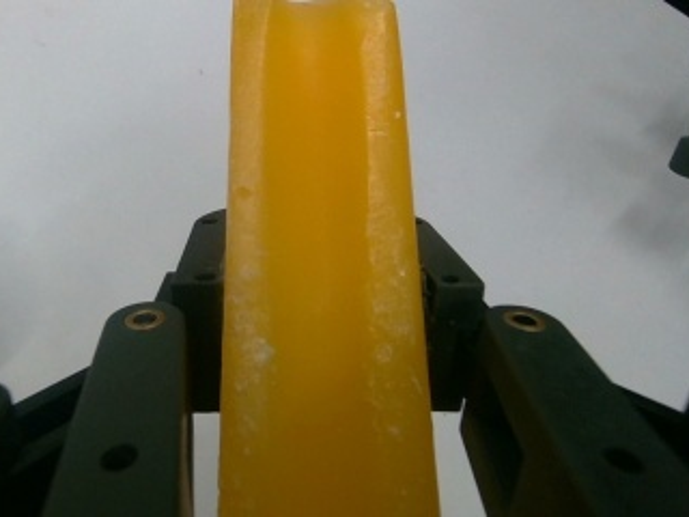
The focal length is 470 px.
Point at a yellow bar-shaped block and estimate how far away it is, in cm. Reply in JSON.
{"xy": [326, 427], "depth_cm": 6.9}
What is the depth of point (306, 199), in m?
0.079
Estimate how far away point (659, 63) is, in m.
0.352
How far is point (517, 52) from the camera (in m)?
0.337
